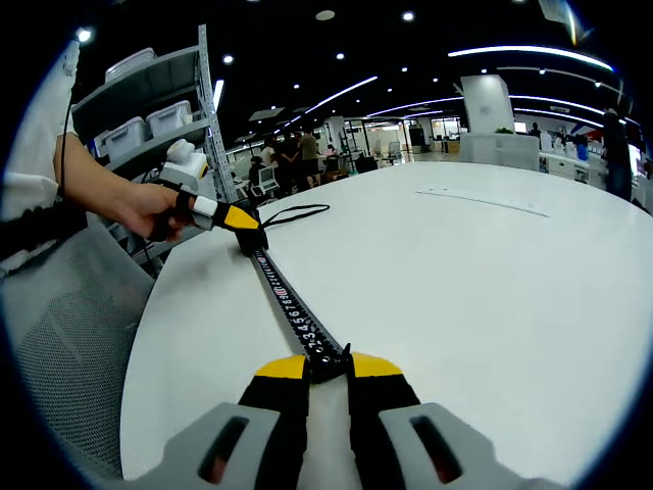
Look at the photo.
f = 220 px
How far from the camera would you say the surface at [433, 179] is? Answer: I'd say 55.4 cm.
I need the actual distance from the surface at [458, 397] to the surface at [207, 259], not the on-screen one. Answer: Close to 41.5 cm.
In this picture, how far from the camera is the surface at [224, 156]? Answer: The surface at [224, 156] sits about 95.0 cm away.
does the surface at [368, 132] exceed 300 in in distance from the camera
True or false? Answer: False.
